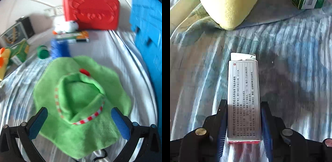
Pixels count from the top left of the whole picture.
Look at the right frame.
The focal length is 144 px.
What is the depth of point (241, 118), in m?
0.102
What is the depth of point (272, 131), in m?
0.079
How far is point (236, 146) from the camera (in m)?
0.106
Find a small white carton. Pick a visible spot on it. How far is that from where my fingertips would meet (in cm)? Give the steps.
Where the fingertips would meet: pixel (242, 105), depth ≈ 13.1 cm
Small white carton: pixel (243, 95), depth ≈ 11.1 cm
Forward = object depth - fingertip depth = 11.1 - 13.1 = -2.0 cm
Right of the fingertips ≈ 0.1 cm
Down from the fingertips ≈ -1.4 cm
Total distance = √(forward² + right² + down²) = √((-2.0)² + 0.1² + (-1.4)²) = 2.4 cm
